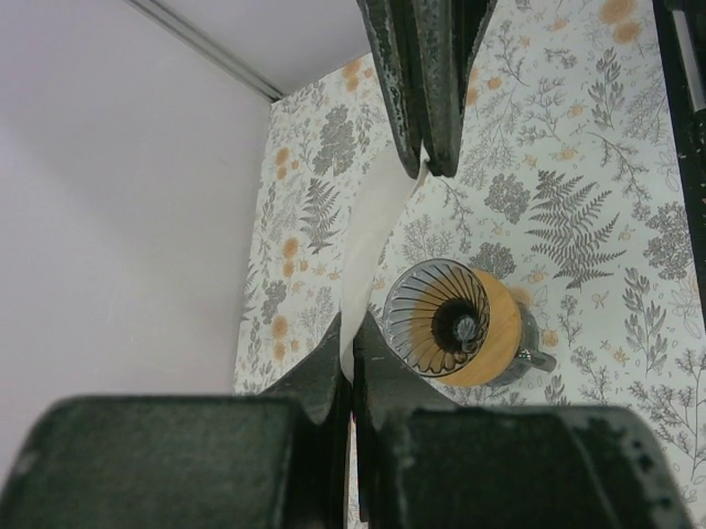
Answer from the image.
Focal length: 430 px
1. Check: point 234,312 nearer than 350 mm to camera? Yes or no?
No
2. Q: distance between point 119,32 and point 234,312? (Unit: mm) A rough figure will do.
534
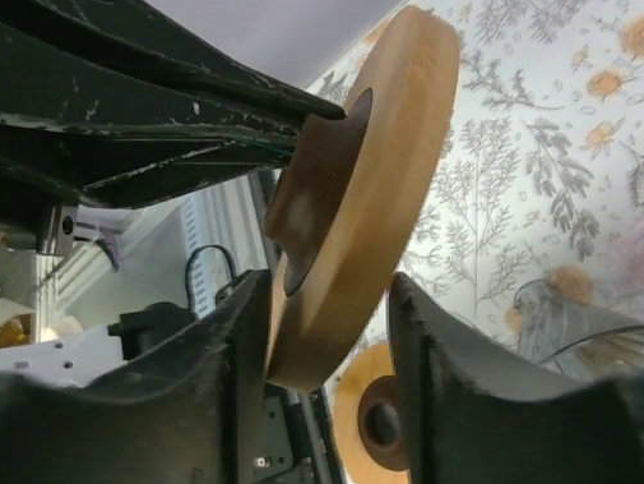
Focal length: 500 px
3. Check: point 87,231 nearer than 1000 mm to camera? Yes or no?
Yes
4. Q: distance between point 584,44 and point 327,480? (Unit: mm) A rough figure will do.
402
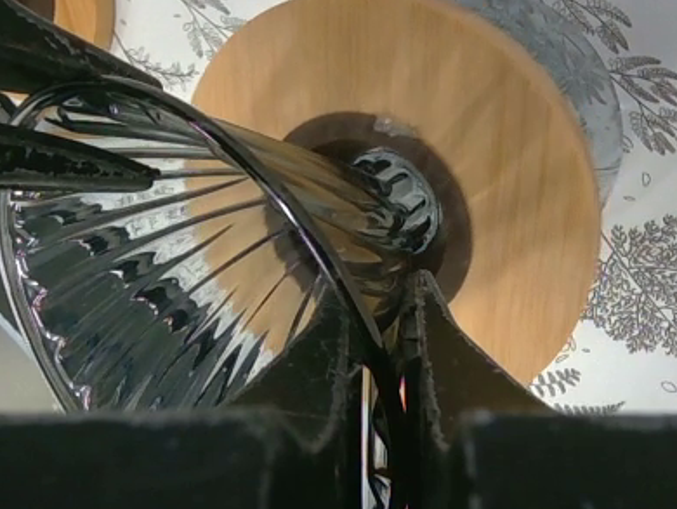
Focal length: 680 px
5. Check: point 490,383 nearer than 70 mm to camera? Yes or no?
No
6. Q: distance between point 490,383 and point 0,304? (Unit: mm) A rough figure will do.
462
